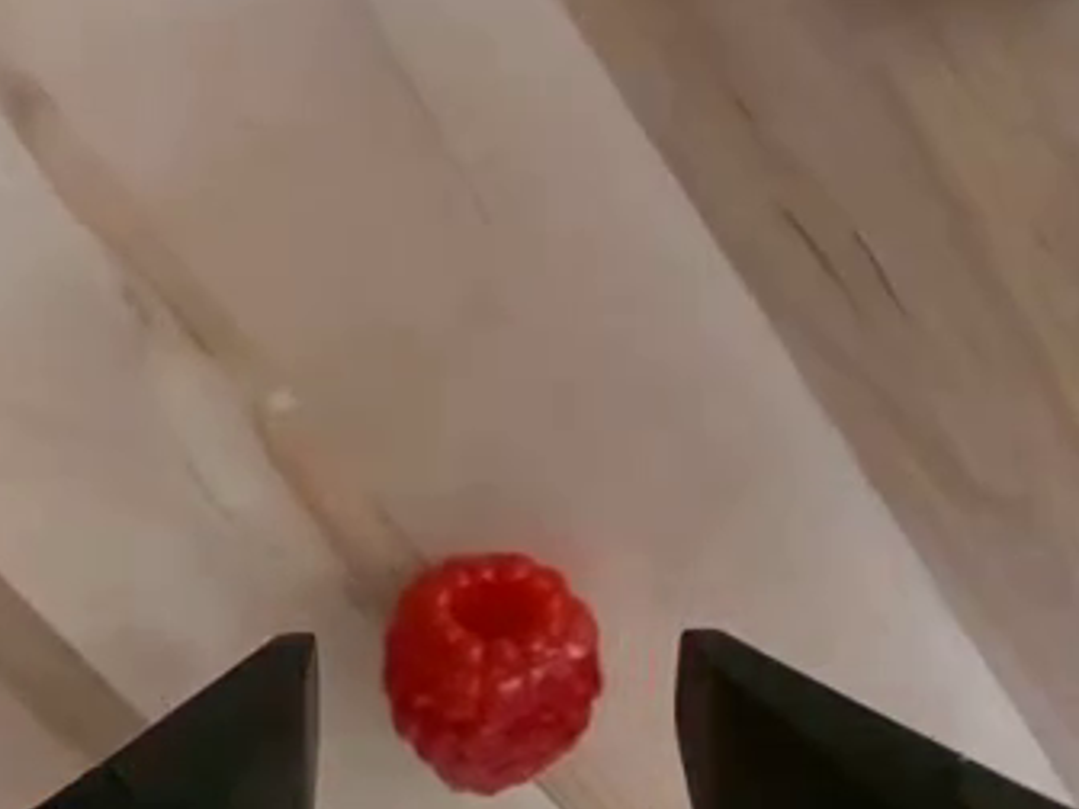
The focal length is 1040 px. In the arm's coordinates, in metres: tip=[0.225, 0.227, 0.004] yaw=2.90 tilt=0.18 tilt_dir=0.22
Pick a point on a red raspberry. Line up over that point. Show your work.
Red raspberry: at (492, 666)
Where the gripper would land: (513, 673)
Gap right in the image ≈ -0.002 m
Gap up in the image ≈ 0.003 m
Image right, in the arm's axes = (cos(yaw), sin(yaw)) = (cos(2.90), sin(2.90)) = (-0.971, 0.239)
Image up, in the arm's axes = (-sin(yaw), cos(yaw)) = (-0.239, -0.971)
Move = gap right × image right + gap up × image up = -0.002 × (-0.971, 0.239) + 0.003 × (-0.239, -0.971) = (0.001, -0.003) m
Target = tip + move = (0.225, 0.227) + (0.001, -0.003) = (0.226, 0.224) m
Length of the move = √(0.001² + (-0.003)²) = 0.003 m
Lined up before the move (within 0.02 m)? 0.003 < 0.02, so yes
